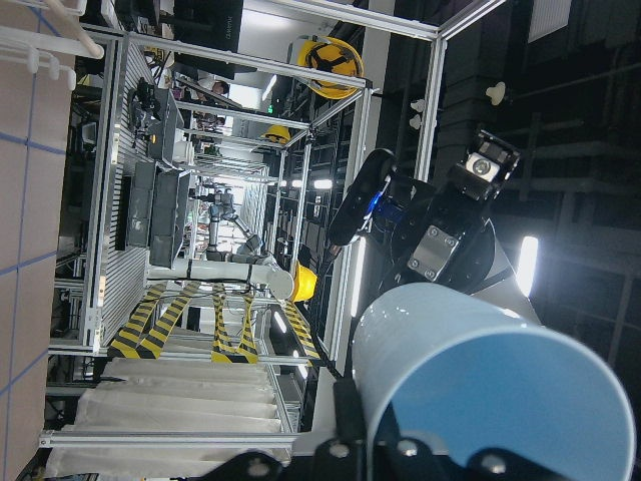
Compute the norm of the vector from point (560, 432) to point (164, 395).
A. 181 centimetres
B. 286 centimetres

B

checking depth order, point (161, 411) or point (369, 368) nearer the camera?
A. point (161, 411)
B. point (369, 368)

B

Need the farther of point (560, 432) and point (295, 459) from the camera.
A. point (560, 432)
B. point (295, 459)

A

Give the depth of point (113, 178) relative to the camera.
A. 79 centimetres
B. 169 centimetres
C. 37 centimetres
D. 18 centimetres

B

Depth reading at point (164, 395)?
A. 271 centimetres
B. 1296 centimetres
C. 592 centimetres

A

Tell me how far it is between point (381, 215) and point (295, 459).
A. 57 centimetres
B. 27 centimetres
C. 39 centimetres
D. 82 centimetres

B

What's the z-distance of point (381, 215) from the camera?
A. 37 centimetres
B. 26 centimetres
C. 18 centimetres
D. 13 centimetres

A

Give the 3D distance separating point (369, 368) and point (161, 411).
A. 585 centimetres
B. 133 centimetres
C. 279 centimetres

C

